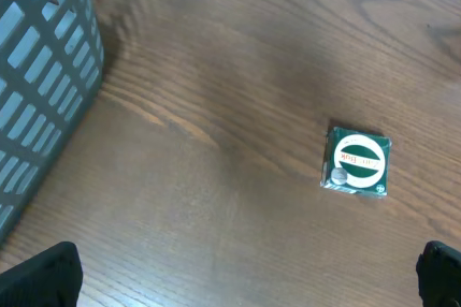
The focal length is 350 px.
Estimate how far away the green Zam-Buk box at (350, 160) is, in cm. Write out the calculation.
Physical size ≈ 6.5 cm
Opposite edges: (325, 157), (386, 166)
Size in pixels = sqrt((386 - 325)^2 + (166 - 157)^2) = 62 px
Depth = focal length * physical size / size in pixels = 350 * 6.5 / 62 = 36.7 cm
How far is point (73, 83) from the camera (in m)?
0.294
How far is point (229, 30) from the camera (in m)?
0.421
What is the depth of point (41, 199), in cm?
34.3
